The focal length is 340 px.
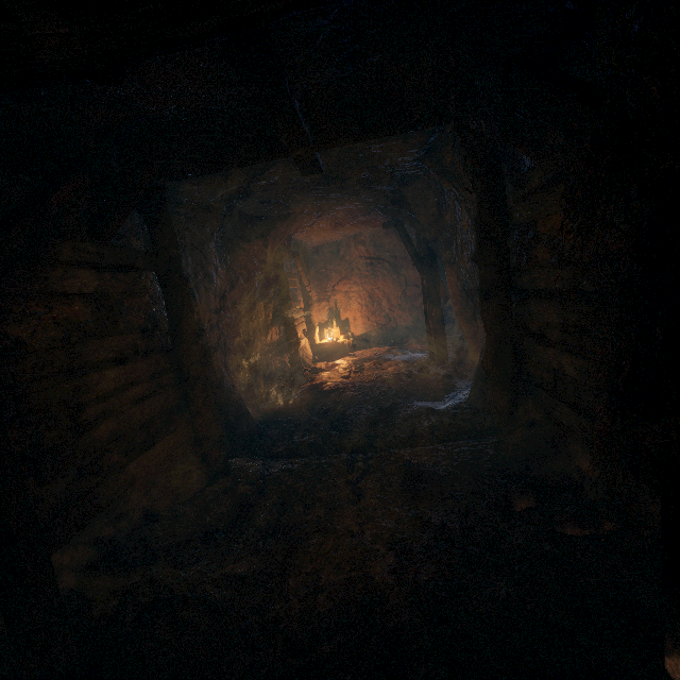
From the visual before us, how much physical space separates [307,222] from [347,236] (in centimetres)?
403

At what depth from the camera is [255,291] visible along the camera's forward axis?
343 inches

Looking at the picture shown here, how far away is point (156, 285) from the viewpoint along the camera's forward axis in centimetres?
519

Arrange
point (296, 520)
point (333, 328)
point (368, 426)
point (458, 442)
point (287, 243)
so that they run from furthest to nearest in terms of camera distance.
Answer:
point (333, 328)
point (287, 243)
point (368, 426)
point (458, 442)
point (296, 520)

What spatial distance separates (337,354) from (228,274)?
6308mm

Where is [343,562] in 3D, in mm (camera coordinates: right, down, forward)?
(34, 2024, 3092)

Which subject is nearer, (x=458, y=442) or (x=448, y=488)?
(x=448, y=488)

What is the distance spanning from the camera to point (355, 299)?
47.2 ft

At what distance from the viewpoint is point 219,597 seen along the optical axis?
287cm

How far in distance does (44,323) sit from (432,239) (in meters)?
7.91

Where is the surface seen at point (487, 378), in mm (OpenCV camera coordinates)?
(2421, 638, 5594)

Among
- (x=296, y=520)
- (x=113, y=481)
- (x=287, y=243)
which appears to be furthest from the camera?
(x=287, y=243)

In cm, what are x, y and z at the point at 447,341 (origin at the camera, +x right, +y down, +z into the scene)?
(396, 6, 1250)

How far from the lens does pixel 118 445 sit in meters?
3.97

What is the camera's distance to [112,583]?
3.33 meters

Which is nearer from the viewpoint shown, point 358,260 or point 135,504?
point 135,504

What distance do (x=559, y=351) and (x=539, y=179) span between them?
5.37ft

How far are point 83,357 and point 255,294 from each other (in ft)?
18.6

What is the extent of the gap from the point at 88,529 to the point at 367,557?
9.54 ft

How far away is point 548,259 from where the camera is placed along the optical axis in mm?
3605

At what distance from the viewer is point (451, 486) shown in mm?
4031

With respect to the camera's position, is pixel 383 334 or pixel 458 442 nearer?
pixel 458 442

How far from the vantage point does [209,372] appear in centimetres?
591
